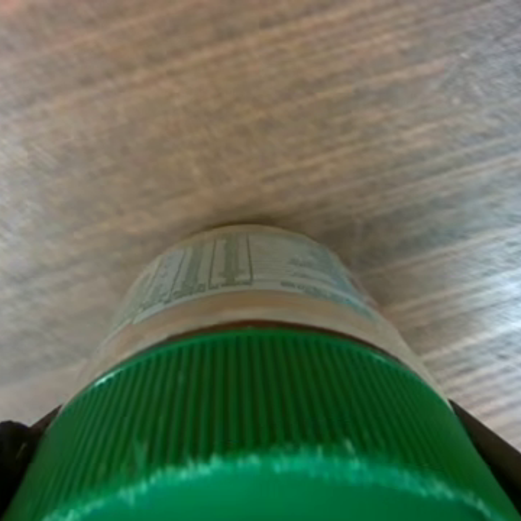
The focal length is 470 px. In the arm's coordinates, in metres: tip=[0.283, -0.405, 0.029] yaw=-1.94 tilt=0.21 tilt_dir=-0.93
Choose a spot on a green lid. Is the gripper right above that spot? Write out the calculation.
Green lid: pixel (251, 424)
Spot straight below the gripper: (241, 344)
Error right in the picture: about -0.004 m
Error up in the picture: about 0.026 m, ignoring height (the point only appears below the landing spot because of the viewpoint)
Picture right, in the arm's axes = (cos(yaw), sin(yaw)) = (cos(-1.94), sin(-1.94)) = (-0.361, -0.933)
Picture up, in the arm's axes = (-sin(yaw), cos(yaw)) = (0.933, -0.361)
Move = error right * picture right + error up * picture up = -0.004 * (-0.361, -0.933) + 0.026 * (0.933, -0.361) = (0.026, -0.006) m
Target = tip + move = (0.283, -0.405) + (0.026, -0.006) = (0.309, -0.411) m
Distance to move = sqrt(0.026^2 + (-0.006)^2) = 0.027 m
Lined up (within 0.02 m)? 0.027 >= 0.02, so no
